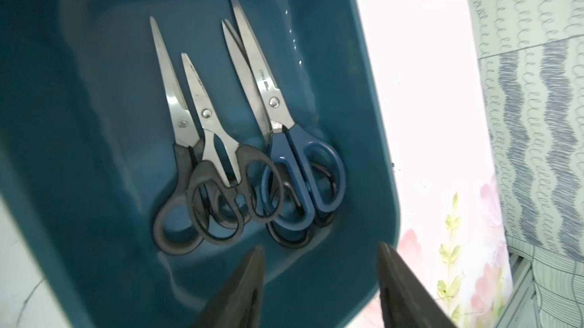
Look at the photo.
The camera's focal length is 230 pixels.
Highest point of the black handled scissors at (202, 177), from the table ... 1.9cm
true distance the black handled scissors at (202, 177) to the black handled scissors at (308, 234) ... 9.2cm
